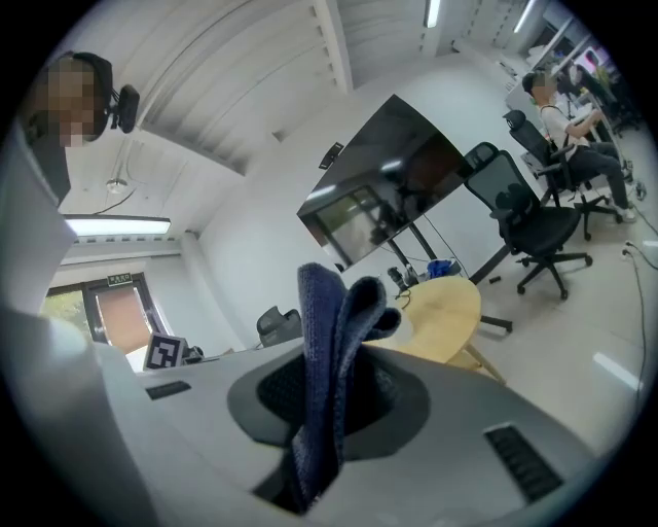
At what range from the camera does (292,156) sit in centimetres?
160.8

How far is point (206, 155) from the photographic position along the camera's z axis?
1201mm

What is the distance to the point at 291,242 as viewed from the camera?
169.3 cm

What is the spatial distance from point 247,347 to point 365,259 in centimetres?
194.5

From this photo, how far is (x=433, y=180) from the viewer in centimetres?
76.6

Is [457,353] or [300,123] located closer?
[457,353]

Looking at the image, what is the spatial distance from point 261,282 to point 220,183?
142.3cm

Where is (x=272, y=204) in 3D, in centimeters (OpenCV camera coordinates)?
(-68.0, -67.3, 171.1)

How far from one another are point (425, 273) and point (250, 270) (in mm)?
1908

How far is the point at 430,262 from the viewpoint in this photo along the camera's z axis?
3.018ft

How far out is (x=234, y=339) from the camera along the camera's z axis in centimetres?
181.9

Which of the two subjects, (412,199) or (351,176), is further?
(351,176)

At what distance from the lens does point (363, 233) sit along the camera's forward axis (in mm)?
1140

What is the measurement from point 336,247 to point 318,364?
4.081 ft

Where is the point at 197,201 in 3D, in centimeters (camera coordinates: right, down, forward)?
(-181.9, -82.3, 166.4)

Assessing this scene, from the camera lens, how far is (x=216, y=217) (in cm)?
195.7

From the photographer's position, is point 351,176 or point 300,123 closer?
point 351,176

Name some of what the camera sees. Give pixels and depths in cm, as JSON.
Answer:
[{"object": "table", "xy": [447, 309], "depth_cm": 44.9}]
